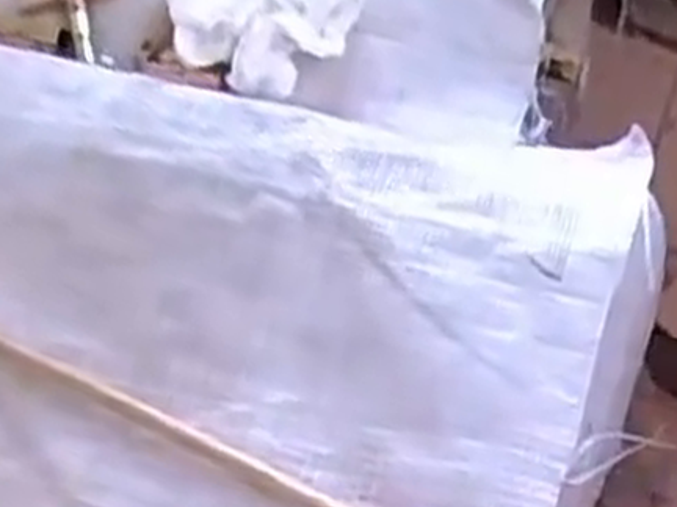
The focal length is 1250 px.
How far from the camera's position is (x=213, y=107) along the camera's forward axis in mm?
436

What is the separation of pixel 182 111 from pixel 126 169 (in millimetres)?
30

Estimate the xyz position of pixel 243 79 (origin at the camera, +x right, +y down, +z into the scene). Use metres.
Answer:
(-0.032, -0.063, 0.473)

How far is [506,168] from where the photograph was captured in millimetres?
407

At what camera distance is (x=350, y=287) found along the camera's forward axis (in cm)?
37.4

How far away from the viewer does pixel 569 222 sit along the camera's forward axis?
1.232ft

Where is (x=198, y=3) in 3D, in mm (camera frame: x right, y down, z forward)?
(-48, -88, 471)

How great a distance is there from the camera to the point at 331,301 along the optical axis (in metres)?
0.375

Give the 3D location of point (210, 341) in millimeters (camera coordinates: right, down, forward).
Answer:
(-36, 26, 381)

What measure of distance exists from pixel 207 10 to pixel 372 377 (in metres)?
0.176

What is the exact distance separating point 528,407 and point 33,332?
15.0 cm

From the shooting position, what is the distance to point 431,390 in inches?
13.70

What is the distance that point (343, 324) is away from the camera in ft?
1.217

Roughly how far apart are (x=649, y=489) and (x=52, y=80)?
534 mm

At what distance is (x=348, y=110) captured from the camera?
0.478 meters

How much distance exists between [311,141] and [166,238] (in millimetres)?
55

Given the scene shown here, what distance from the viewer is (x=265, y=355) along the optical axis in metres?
0.374

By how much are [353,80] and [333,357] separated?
14.7cm
